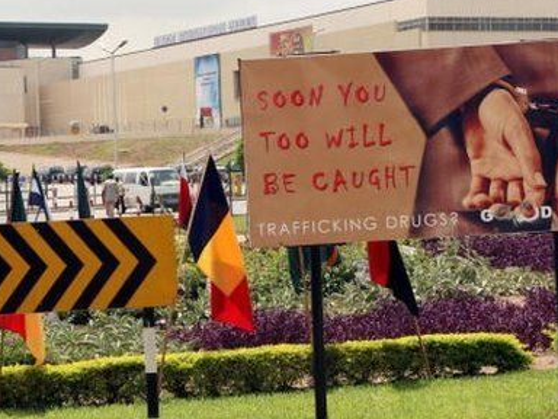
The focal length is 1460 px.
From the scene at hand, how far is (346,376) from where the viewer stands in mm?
13592

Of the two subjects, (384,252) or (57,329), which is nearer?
(384,252)

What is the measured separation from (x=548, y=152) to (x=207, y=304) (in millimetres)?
8138

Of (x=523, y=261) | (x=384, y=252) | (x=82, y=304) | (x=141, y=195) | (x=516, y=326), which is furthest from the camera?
(x=141, y=195)

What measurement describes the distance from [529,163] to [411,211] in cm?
91

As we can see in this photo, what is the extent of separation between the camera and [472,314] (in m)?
15.8

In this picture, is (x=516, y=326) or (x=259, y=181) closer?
(x=259, y=181)

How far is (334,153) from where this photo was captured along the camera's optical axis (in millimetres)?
10463

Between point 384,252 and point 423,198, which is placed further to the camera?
point 384,252

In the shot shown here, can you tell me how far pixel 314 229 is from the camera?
10.5 meters

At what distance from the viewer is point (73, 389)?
42.4ft

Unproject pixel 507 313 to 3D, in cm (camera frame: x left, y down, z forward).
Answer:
(-248, 113, 1601)

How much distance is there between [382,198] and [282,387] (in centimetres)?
350

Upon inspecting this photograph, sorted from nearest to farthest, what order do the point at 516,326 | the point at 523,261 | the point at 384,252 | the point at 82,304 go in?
the point at 82,304, the point at 384,252, the point at 516,326, the point at 523,261

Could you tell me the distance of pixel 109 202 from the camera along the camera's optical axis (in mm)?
43608

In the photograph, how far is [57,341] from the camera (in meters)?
15.1

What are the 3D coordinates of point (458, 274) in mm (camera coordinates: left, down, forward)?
(-2536, 915, 20827)

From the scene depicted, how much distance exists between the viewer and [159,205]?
47192 mm

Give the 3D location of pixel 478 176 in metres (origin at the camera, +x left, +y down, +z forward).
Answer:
(-1.42, -0.23, 10.51)

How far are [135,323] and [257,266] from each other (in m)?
5.57

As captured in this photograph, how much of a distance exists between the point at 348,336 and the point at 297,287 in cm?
73

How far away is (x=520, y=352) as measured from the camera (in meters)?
14.2

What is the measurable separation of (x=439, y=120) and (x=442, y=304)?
652 centimetres
